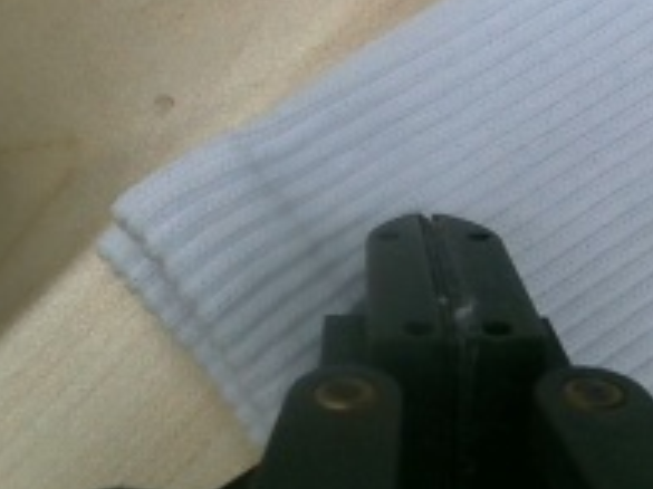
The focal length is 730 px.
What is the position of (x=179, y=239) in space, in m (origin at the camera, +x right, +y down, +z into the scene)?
(-0.022, -0.001, 0.110)

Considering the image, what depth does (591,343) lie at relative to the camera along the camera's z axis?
0.113 meters

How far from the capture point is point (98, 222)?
11.2 centimetres

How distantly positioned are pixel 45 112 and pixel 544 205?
0.262 feet

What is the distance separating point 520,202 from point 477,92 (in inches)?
0.77

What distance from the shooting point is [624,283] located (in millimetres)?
117

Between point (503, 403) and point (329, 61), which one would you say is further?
point (329, 61)

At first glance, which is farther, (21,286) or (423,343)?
(21,286)

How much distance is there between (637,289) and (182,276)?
7.3 centimetres

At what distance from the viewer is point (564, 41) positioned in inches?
4.74

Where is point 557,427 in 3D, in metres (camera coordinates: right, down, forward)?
(0.018, 0.014, 0.056)

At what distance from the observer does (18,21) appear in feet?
0.373

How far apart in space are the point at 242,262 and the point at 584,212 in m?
0.056

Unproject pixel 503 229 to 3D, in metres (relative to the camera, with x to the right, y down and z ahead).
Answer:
(0.028, -0.002, 0.112)

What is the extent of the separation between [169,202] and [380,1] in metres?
0.047

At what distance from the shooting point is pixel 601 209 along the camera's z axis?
0.386 feet

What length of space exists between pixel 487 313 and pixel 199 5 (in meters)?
0.074

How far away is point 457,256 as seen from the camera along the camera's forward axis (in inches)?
3.28

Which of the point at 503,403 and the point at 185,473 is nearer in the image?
the point at 503,403

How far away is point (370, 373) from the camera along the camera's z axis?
0.062 m

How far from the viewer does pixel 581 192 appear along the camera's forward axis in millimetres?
118
